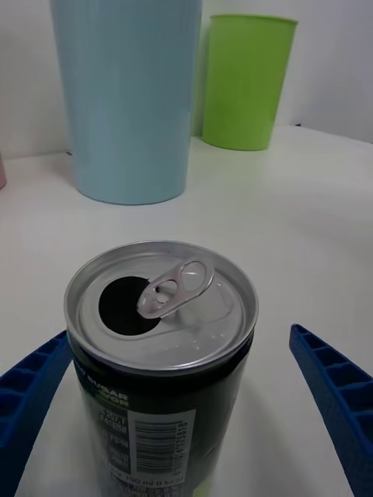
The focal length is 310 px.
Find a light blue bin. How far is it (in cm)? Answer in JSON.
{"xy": [127, 85], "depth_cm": 30.2}
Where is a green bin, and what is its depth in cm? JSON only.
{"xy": [246, 70], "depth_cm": 55.1}
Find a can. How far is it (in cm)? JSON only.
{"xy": [159, 356], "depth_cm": 7.0}
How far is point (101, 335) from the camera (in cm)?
7.5
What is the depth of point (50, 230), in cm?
31.5
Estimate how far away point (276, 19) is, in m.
0.51
